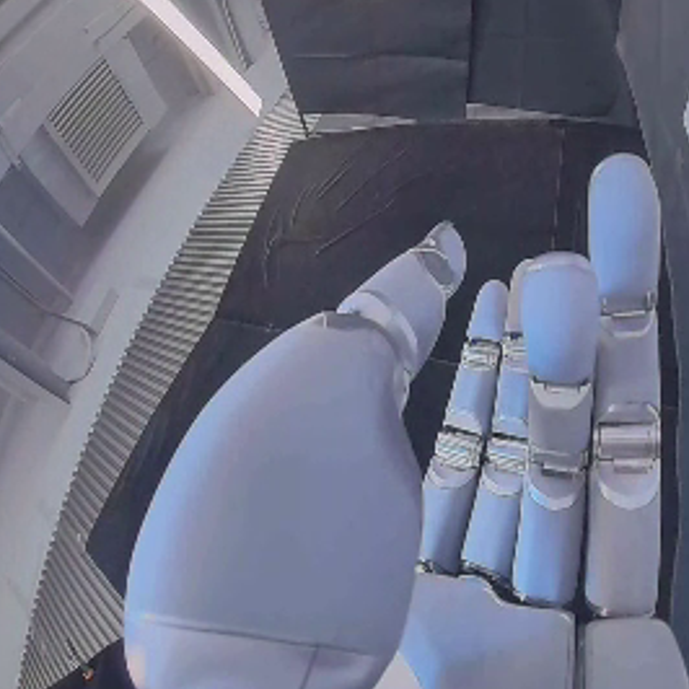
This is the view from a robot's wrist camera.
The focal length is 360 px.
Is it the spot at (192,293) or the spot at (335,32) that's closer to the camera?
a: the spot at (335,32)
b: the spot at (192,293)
a
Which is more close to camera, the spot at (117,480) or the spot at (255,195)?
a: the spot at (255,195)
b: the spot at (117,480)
b
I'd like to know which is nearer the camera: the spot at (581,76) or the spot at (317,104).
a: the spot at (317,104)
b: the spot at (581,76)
b
